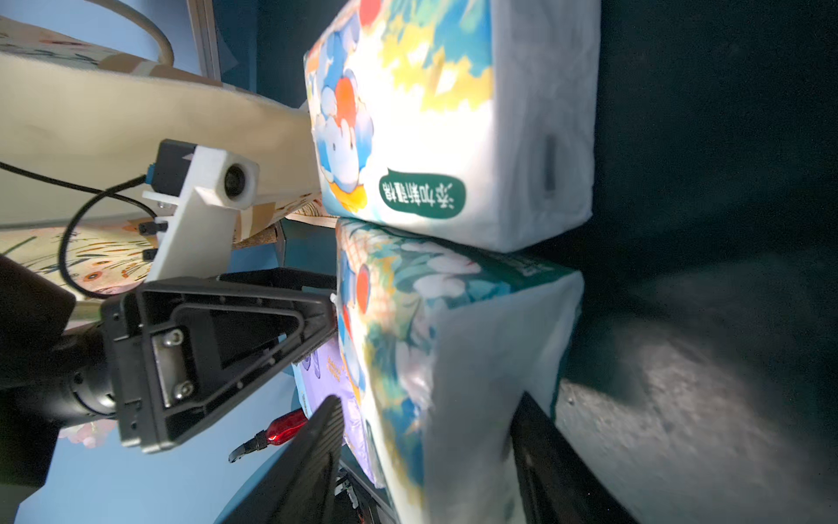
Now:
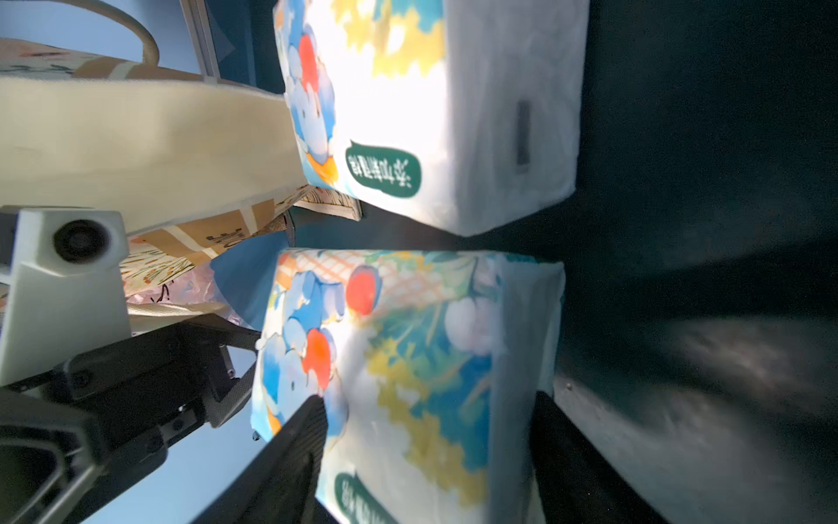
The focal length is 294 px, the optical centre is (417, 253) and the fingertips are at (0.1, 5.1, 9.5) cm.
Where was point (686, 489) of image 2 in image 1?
[680, 496]
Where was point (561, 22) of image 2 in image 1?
[578, 72]
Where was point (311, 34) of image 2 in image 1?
[352, 78]
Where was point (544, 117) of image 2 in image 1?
[566, 149]
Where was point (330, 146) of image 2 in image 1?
[361, 175]
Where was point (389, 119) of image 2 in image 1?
[431, 151]
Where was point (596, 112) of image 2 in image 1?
[607, 150]
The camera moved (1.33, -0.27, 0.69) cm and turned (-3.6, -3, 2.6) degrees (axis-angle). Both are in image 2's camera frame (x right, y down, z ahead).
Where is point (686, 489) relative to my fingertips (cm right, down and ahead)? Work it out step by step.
Same point in image 1: (680, 496)
Lens distortion: small
Without the rotation = (680, 496) rotated by (3.6, 3, -2.6) degrees = (706, 465)
Shift in y = 465 - 489 = -24 px
Pixels from centre = 465 - 253 = 212 px
Depth = (focal length * move down - pixels from centre * move ahead) / shift = (294 * (-0.27) - 212 * 0.69) / (-24) = (-79.38 - 146.28) / (-24) = -225.66 / (-24) = 9.4 cm
Right of the camera ~ 8.6 cm
Down from the camera ~ 7.1 cm
From the fingertips = (right, down, depth) - fingertips = (8.6, 7.1, 9.4) - (0.1, 5.1, 9.5) = (8.5, 2.0, -0.1) cm
Between the fingers? no
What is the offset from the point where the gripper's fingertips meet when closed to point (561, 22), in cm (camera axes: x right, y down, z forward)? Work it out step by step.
Same point in image 1: (578, 72)
Lens distortion: small
Without the rotation = (578, 72) rotated by (3.6, 3, -2.6) degrees = (597, 31)
Shift in x = 597 - 561 = 36 px
Pixels from centre = 597 - 417 = 180 px
Depth = (focal length * move right - pixels from centre * move ahead) / shift = (294 * 1.33 - 180 * 0.69) / 36 = (391.02 - 124.2) / 36 = 266.82 / 36 = 7.4 cm
Right of the camera ~ 3.6 cm
Down from the camera ~ -5.4 cm
From the fingertips = (right, down, depth) - fingertips = (3.6, -5.4, 7.4) - (0.1, 5.1, 9.5) = (3.5, -10.5, -2.1) cm
Between the fingers? no
